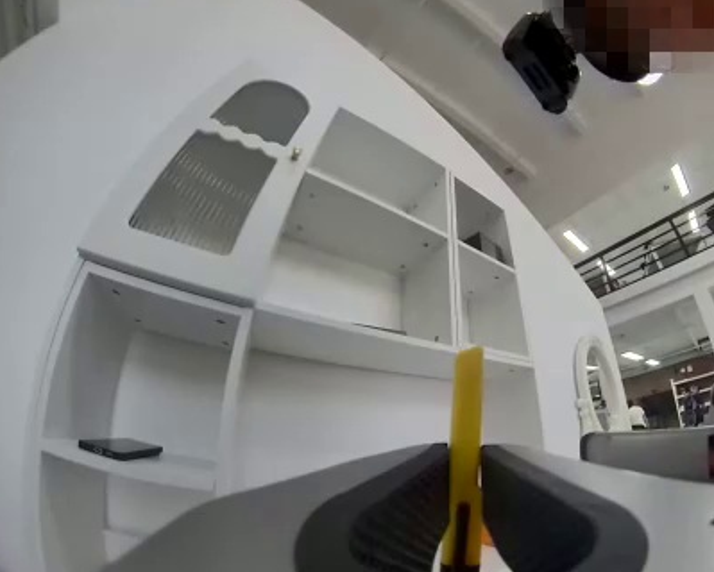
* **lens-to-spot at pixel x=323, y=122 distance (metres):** 0.65
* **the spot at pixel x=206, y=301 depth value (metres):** 0.40
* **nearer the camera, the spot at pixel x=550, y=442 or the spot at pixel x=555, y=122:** spot at pixel x=550, y=442
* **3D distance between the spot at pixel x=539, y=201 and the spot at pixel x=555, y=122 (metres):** 1.45
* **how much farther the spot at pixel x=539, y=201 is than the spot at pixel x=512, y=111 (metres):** 0.58
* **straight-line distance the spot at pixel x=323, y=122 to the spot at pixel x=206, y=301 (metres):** 0.50
